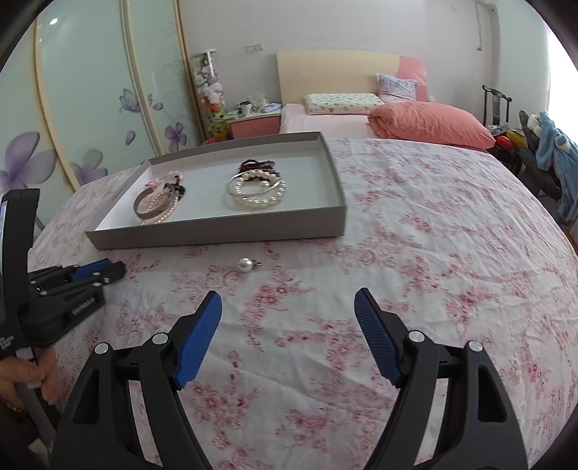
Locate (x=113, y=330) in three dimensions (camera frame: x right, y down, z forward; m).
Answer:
(-0.162, 0.089, 0.145)

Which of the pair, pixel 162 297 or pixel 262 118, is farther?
pixel 262 118

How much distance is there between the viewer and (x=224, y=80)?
176.8cm

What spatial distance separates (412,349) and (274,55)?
7.648ft

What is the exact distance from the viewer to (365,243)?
7.70 inches

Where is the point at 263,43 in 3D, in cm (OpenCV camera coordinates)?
(-23.3, -180.1, 151.6)

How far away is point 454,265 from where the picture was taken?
16.2 centimetres

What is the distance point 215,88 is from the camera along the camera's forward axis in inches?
65.81

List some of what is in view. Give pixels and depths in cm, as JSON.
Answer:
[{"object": "loose pearl", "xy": [244, 264], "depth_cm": 18.1}, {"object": "wrinkled pink-flowered cloth", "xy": [415, 253], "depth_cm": 17.9}]

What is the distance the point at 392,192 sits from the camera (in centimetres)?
25.0

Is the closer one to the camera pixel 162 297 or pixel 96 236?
pixel 162 297

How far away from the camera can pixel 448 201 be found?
0.748ft

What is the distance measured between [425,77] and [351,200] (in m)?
2.40

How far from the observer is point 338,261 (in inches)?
7.27

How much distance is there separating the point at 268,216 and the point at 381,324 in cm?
12.9

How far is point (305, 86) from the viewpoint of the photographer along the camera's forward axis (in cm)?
175.6

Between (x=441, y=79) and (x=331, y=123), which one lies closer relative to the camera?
(x=331, y=123)

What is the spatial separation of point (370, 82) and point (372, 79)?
0.149ft
